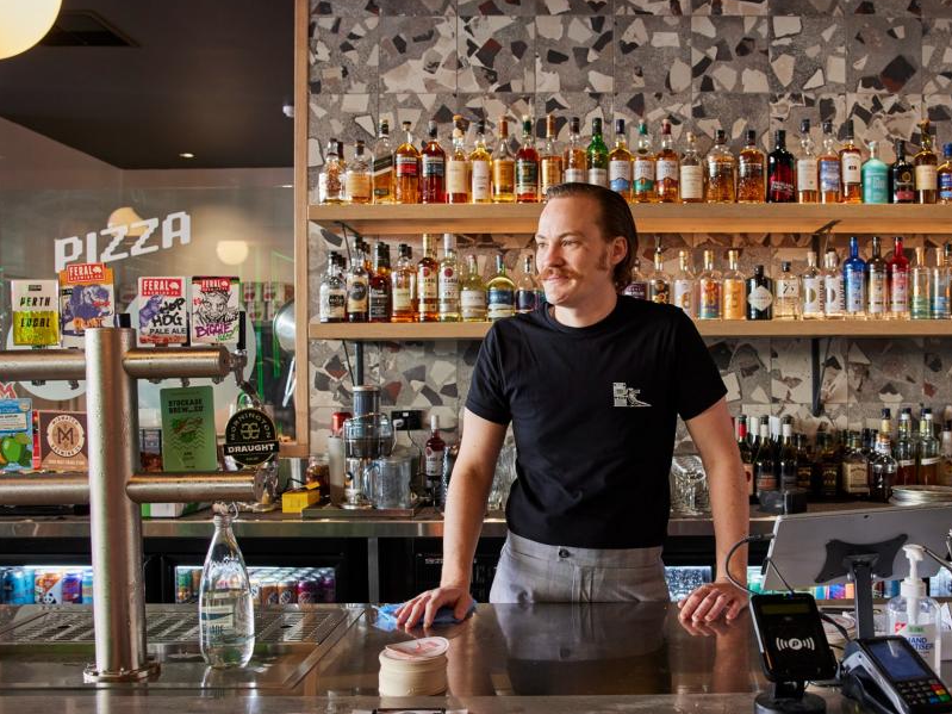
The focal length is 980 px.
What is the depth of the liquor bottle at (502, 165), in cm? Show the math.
Edges: (503, 117), (502, 202)
Actual span: about 32.9 cm
Span in pixels = sqrt((503 - 502)^2 + (202 - 117)^2) = 85 px
Distance from the camera = focal length * actual span / span in pixels = 980 * 32.9 / 85 = 379.3 cm
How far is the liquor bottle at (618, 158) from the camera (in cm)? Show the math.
Edges: (620, 117), (620, 194)
Actual span: about 29.6 cm
Span in pixels = 194 - 117 = 77 px
Distance from the camera = focal length * actual span / span in pixels = 980 * 29.6 / 77 = 376.7 cm
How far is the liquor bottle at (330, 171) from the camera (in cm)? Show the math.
Edges: (334, 139), (328, 203)
Actual span: about 24.8 cm
Span in pixels = sqrt((334 - 328)^2 + (203 - 139)^2) = 64 px
Distance from the camera = focal length * actual span / span in pixels = 980 * 24.8 / 64 = 379.8 cm
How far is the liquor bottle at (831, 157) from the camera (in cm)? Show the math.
Edges: (829, 120), (829, 203)
Actual span: about 32.3 cm
Span in pixels = 203 - 120 = 83 px
Distance from the camera = focal length * actual span / span in pixels = 980 * 32.3 / 83 = 381.4 cm
